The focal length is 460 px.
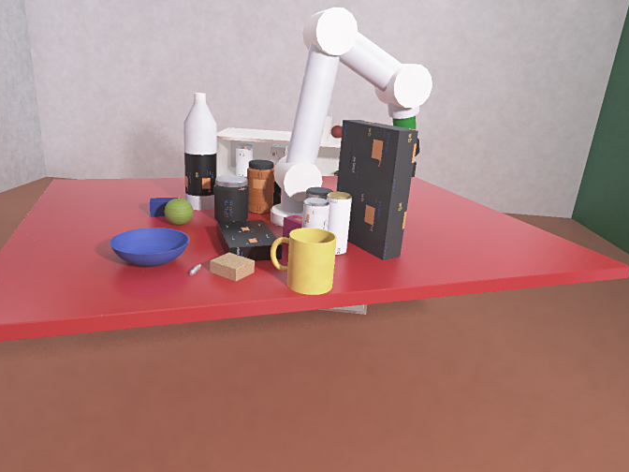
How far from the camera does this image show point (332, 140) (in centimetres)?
212.0

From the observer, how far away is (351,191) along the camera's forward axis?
3.538ft

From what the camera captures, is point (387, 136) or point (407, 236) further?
point (407, 236)

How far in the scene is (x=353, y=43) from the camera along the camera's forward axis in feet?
3.50

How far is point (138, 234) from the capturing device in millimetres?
964

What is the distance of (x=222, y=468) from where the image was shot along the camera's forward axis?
1.33 m

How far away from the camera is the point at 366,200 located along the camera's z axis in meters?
1.04

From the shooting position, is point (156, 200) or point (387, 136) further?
point (156, 200)

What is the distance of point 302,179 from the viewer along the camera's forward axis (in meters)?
1.14

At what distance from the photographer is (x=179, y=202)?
111.1cm

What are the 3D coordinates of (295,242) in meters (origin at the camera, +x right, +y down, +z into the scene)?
(-0.035, 0.010, 0.815)

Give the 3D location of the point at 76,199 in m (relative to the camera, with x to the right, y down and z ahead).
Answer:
(-0.687, -0.107, 1.290)

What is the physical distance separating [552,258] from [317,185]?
57.8cm

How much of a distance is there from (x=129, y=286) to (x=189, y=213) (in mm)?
344

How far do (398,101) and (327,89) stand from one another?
171 mm

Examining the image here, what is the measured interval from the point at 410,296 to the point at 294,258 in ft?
0.82

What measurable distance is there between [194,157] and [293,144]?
28.3 cm

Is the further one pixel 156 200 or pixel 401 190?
pixel 156 200

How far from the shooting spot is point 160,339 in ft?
6.29

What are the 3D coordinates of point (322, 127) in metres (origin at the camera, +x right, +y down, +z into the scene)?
(0.019, -0.268, 1.141)

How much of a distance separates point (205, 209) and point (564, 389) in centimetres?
153.9
